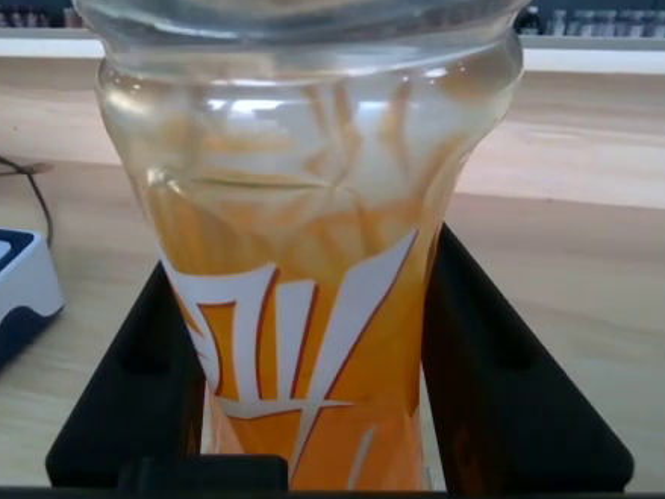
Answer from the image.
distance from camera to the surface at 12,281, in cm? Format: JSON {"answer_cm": 30.2}
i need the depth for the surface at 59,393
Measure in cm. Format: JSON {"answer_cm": 29.8}
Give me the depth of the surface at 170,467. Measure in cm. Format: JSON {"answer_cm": 6.2}
